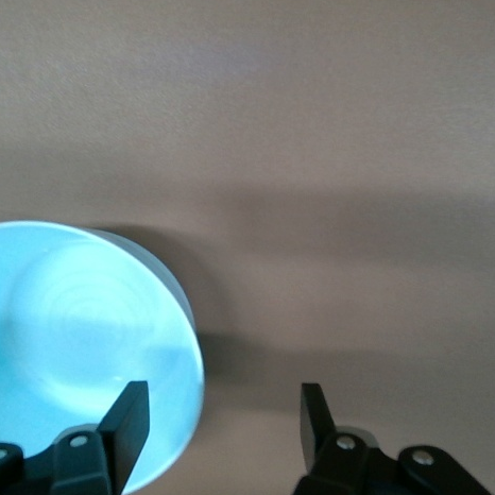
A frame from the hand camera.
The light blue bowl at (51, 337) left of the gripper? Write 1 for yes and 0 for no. 1
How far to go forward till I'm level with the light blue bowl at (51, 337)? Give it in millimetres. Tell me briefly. Estimated 33 millimeters.
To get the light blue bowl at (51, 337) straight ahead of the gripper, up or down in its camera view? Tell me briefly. In the picture, up.
